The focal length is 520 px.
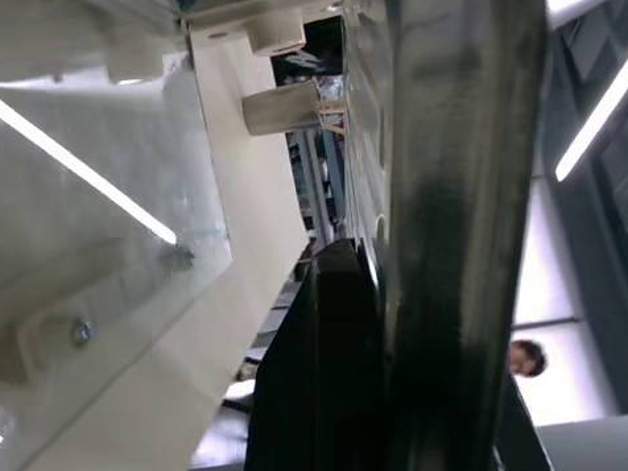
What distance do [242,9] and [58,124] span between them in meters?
0.168

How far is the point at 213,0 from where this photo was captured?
0.313 m

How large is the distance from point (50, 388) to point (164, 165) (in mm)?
130

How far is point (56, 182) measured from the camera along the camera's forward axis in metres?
0.196

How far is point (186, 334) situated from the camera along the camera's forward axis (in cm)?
29.0

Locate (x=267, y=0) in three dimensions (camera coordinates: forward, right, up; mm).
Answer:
(319, -29, 147)

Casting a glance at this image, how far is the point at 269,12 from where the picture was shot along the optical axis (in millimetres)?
331

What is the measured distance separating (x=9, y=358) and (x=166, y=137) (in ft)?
0.487

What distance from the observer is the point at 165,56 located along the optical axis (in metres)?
0.293

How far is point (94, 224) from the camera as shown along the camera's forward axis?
0.215 meters

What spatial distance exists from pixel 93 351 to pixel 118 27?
0.151m

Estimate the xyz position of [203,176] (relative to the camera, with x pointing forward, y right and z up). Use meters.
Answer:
(0.329, -0.070, 0.038)

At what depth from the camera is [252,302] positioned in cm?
40.8

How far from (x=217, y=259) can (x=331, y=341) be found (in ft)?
0.929

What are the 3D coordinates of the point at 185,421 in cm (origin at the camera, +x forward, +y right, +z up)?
(28.1, -6.9, -10.0)

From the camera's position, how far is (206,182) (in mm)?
333

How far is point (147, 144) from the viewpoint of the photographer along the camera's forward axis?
0.261 metres
